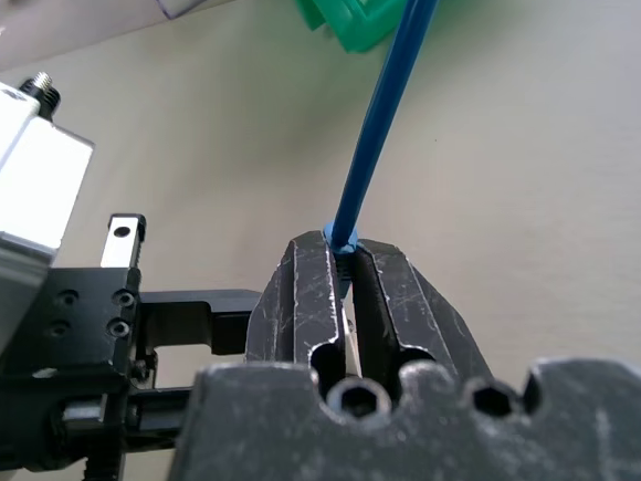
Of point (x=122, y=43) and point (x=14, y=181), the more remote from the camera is point (x=122, y=43).
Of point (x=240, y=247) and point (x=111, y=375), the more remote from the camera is point (x=240, y=247).
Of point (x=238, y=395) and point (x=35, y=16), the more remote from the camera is point (x=35, y=16).
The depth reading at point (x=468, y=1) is 21.6 centimetres.
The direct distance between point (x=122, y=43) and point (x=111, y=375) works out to 36.6 centimetres.
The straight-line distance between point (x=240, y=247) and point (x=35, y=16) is 53.7 centimetres.
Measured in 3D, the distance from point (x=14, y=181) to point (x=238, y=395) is 6.2 centimetres.
